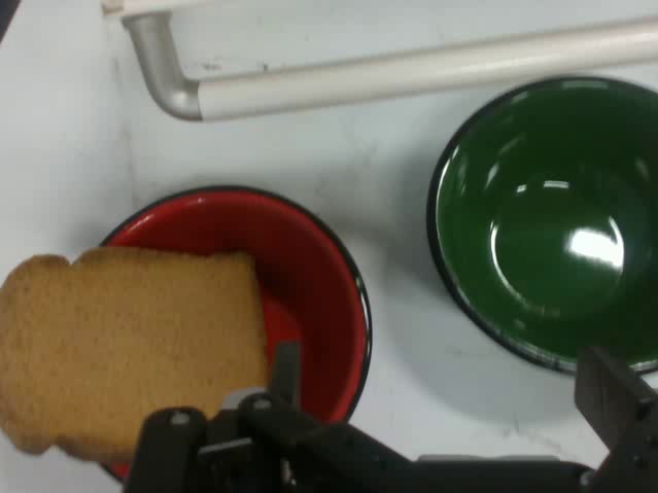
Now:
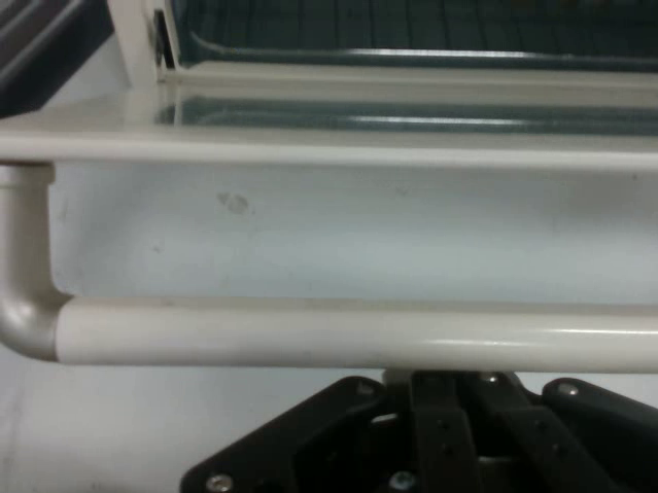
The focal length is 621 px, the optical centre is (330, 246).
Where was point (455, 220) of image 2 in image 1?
out of view
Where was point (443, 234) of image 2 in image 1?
out of view
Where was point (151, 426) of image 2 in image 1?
[226, 129]
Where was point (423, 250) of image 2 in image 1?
out of view
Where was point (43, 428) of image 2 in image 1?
[149, 140]
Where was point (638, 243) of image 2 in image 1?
out of view
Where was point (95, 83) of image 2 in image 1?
out of view
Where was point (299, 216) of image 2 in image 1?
out of view
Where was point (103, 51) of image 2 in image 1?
out of view
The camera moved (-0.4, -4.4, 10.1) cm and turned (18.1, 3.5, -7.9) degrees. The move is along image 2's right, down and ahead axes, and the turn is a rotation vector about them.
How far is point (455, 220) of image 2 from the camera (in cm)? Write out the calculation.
Match in image 1: out of view, so can't triangulate
Depth by eye: about 36.7 cm
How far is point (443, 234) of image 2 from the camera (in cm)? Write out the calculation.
Match in image 1: out of view, so can't triangulate
Depth by eye: about 36.2 cm
